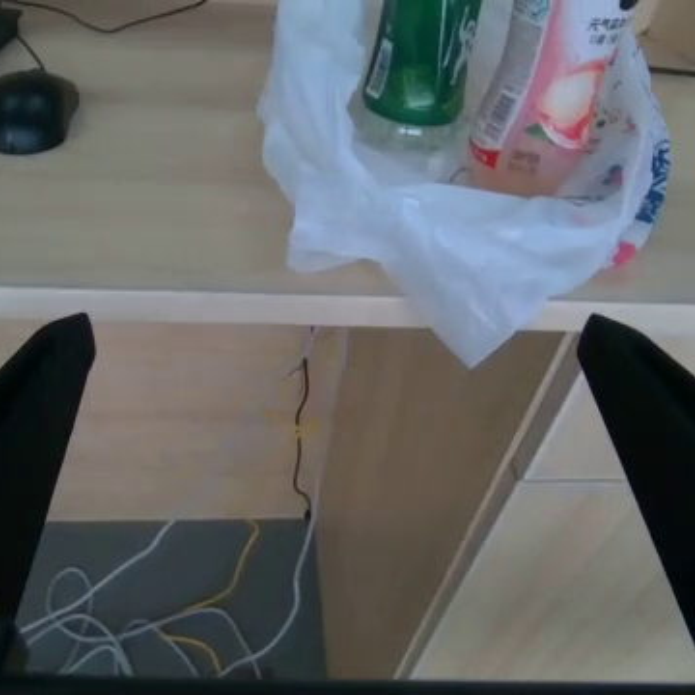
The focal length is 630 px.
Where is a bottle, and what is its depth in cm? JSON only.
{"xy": [537, 107], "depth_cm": 33.6}
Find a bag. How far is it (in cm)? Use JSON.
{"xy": [481, 251], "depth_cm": 25.9}
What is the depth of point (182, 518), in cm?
119.3
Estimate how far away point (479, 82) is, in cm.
39.5
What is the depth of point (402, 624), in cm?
63.9
